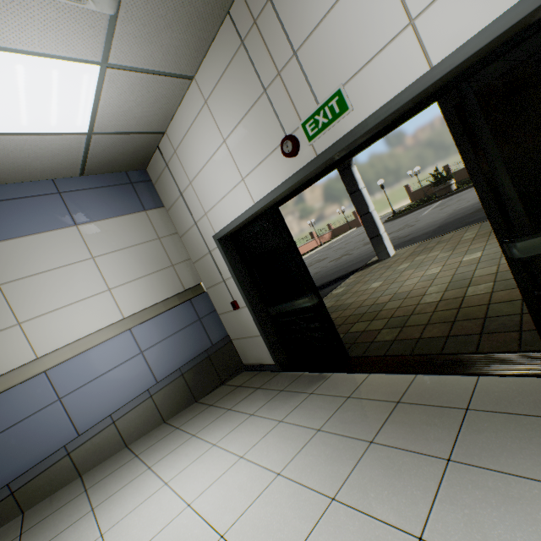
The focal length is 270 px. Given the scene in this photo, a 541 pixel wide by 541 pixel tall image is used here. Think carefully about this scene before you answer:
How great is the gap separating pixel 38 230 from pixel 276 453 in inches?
153

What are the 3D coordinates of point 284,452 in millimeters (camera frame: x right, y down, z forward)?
(113, 1472, 2186)

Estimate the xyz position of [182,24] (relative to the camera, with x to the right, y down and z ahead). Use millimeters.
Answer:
(-807, -2251, 2471)

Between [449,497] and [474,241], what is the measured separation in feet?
19.4

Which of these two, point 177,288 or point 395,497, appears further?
point 177,288

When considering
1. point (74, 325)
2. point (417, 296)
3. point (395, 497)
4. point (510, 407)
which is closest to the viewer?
point (395, 497)

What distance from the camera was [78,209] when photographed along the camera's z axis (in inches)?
151

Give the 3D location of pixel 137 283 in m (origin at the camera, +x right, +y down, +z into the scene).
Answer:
(-2.01, 0.20, 4.07)

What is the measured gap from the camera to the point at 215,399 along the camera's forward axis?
395 cm

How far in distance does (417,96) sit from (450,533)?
2500 millimetres

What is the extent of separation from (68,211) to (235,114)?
2.70 meters

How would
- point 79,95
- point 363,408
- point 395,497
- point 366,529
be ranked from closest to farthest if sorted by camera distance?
point 366,529 → point 395,497 → point 363,408 → point 79,95

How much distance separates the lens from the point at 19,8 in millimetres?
1838

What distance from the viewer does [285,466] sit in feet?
6.65

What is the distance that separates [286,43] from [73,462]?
16.0ft

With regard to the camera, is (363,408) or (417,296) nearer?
(363,408)

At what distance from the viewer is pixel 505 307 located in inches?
116

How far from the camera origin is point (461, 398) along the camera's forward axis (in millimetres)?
2035

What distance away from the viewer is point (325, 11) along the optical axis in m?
2.06

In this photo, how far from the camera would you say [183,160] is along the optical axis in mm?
3879

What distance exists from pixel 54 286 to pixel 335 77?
155 inches

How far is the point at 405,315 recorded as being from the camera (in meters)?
3.90

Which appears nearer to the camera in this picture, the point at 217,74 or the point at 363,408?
the point at 363,408
